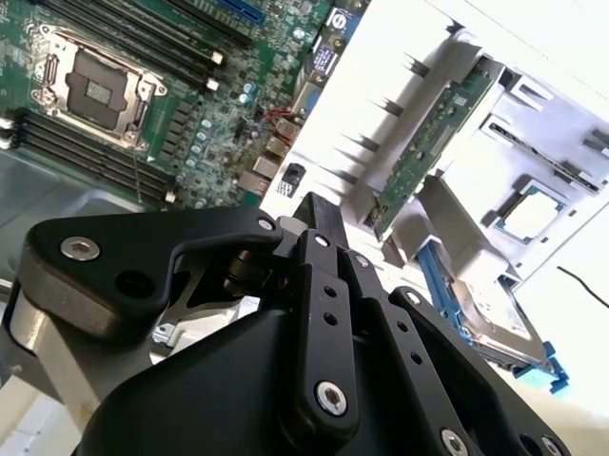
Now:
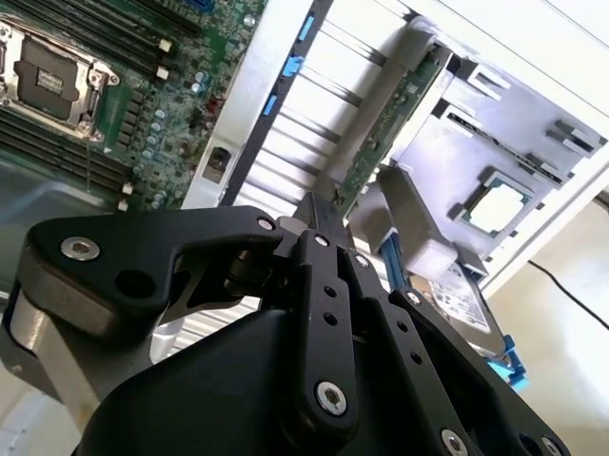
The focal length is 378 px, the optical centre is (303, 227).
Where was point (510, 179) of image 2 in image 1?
[546, 186]
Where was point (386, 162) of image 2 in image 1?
[433, 173]
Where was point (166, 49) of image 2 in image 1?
[218, 61]
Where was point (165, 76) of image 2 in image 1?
[215, 87]
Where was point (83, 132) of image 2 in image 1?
[128, 141]
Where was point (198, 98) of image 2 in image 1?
[243, 108]
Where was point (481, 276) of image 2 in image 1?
[515, 282]
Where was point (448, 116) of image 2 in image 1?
[489, 126]
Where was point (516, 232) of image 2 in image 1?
[547, 238]
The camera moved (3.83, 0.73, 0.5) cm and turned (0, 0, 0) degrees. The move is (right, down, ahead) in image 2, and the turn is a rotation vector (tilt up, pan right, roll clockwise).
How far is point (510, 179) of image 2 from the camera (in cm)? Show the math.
Match in image 1: (546, 186)
Lens distortion: small
Without the rotation = (546, 186) rotated by (0, 0, 0) degrees = (546, 186)
Parallax in x = 546 - 510 = 36 px
Pixels from centre = 546 - 303 = 243 px
Depth = (focal length * move right - pixels from centre * move ahead) / parallax = (378 * 3.83 - 243 * 0.5) / 36 = (1447.74 - 121.5) / 36 = 1326.24 / 36 = 36.8 cm
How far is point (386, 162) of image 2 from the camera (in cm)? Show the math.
Match in image 1: (433, 173)
Lens distortion: small
Without the rotation = (433, 173) rotated by (0, 0, 0) degrees = (433, 173)
Parallax in x = 433 - 386 = 47 px
Pixels from centre = 433 - 303 = 130 px
Depth = (focal length * move right - pixels from centre * move ahead) / parallax = (378 * 3.83 - 130 * 0.5) / 47 = (1447.74 - 65) / 47 = 1382.74 / 47 = 29.4 cm
